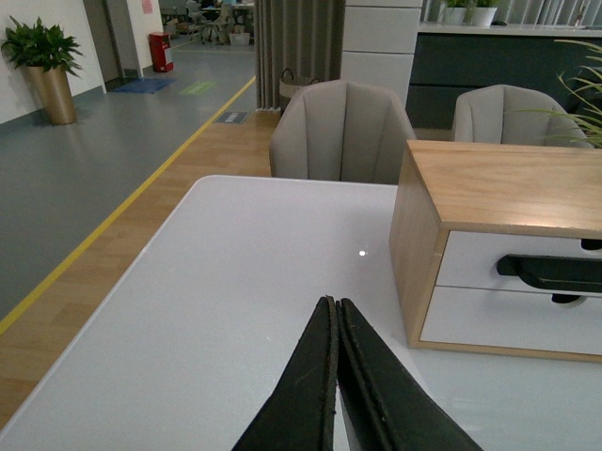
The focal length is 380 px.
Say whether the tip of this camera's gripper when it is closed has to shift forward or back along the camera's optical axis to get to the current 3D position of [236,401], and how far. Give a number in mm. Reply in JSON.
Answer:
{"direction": "forward", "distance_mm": 356}

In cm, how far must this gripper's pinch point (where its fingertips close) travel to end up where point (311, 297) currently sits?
52.1

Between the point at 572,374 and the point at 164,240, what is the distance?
0.703m

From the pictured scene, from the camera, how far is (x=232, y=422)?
0.436 meters

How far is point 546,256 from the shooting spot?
41.5 cm

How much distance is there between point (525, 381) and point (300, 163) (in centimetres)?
91.4

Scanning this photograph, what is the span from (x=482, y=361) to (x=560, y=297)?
0.130m

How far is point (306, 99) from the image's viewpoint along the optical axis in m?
1.165

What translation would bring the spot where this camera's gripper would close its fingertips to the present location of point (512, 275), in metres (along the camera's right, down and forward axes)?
(0.233, 0.030, 0.324)

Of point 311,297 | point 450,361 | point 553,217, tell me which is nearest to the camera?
point 553,217

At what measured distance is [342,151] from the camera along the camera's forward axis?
1.290m

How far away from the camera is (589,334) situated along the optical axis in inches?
18.70

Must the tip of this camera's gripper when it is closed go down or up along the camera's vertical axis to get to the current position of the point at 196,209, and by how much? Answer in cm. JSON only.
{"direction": "up", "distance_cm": 6.8}

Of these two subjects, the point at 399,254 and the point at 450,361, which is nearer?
the point at 450,361

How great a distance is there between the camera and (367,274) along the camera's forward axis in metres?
0.666

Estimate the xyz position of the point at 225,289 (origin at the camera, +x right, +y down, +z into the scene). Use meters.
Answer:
(-0.126, 0.099, 0.631)

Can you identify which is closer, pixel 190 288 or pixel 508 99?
pixel 190 288

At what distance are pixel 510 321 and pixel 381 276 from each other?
228 mm

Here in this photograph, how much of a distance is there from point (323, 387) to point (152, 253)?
705 millimetres

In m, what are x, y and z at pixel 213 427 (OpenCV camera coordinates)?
(-0.100, 0.227, 0.429)

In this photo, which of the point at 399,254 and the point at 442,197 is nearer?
the point at 442,197

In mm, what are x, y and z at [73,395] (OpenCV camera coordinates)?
(-280, 204, 460)

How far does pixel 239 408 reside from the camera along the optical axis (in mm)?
450

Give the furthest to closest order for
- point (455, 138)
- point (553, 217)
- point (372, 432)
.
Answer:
point (455, 138)
point (553, 217)
point (372, 432)

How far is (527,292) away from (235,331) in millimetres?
390

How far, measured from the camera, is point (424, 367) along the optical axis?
0.493m

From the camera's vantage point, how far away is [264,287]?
639mm
